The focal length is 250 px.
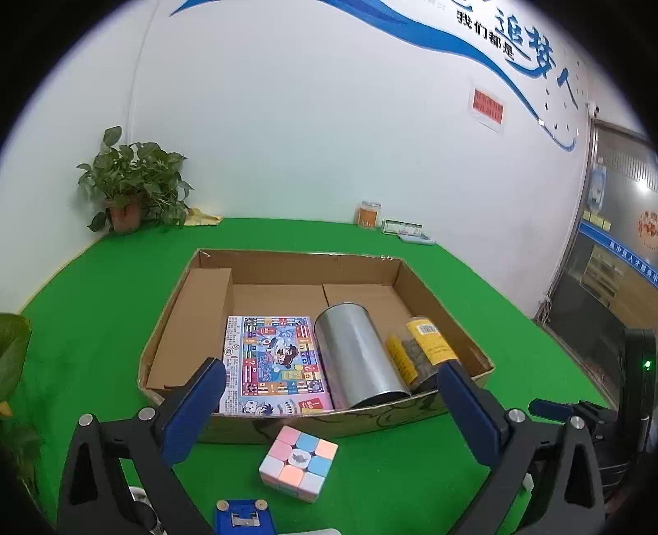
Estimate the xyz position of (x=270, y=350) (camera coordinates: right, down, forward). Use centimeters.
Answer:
(-7.8, 9.0, 32.7)

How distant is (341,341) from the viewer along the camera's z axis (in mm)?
311

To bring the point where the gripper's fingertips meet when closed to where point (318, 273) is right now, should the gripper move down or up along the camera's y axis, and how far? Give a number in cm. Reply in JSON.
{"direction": "up", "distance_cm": 5.4}

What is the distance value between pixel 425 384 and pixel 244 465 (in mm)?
238

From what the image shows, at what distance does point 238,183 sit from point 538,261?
2.083m

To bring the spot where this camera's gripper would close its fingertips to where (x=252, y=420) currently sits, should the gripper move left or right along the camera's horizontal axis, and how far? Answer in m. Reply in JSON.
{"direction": "left", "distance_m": 0.073}

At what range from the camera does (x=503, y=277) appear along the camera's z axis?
4.758 ft

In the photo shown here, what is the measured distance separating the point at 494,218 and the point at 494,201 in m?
0.103

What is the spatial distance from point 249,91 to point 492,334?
3.578ft

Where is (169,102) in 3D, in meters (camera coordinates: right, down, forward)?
(-0.596, -0.675, 0.625)

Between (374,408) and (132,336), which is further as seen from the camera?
(132,336)

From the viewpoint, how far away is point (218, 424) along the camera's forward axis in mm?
210

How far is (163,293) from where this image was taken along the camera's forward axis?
1.576ft

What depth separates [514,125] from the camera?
0.928m

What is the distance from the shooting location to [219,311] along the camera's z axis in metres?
0.354

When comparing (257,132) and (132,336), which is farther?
(257,132)

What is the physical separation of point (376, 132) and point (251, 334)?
926mm

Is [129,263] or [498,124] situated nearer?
[129,263]

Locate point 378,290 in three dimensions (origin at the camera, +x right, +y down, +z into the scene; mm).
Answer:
(112, 18, 571)

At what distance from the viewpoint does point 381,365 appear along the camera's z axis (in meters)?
0.284

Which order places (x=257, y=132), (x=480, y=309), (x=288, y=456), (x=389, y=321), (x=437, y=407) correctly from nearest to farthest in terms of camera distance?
(x=288, y=456)
(x=437, y=407)
(x=389, y=321)
(x=480, y=309)
(x=257, y=132)

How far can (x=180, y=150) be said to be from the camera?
754 mm

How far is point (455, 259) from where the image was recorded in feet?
3.167

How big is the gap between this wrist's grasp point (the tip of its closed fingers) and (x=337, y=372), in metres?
0.171

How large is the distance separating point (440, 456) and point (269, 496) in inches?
8.84

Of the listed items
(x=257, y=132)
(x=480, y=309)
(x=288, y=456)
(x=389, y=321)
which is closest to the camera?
(x=288, y=456)

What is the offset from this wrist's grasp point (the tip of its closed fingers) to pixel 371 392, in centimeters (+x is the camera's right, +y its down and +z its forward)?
(4.6, 8.2, 12.2)
